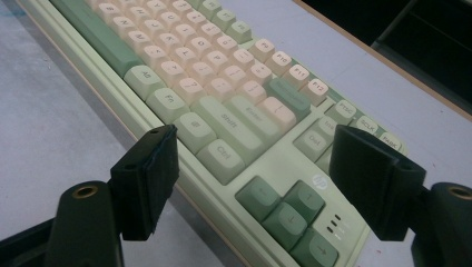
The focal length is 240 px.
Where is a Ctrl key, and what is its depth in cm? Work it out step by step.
Pixel: (218, 157)
Edge pixels: (207, 146), (236, 175)
Apparent size = sqrt((236 - 207)^2 + (175 - 146)^2) = 41 px
True size ≈ 2.2 cm
Depth = focal length * true size / apparent size = 240 * 2.2 / 41 = 12.9 cm
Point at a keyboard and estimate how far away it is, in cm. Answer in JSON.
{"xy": [174, 62], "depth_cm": 16.5}
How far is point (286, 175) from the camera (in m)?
0.143
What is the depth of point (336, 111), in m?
0.180
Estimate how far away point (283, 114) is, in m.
0.164
